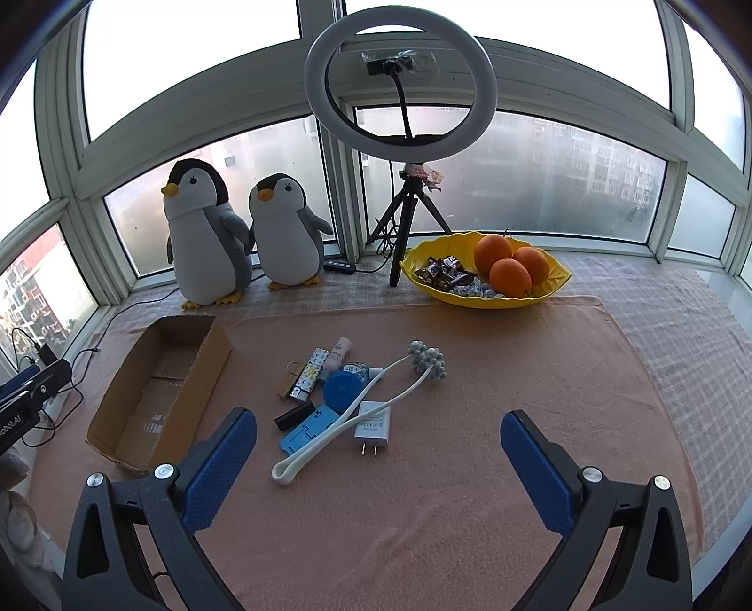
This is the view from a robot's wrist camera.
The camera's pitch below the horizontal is 39°.
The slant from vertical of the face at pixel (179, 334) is 9°.
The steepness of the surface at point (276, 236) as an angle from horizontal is 81°.
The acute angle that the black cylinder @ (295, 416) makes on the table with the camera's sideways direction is 38°.
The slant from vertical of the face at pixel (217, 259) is 11°.
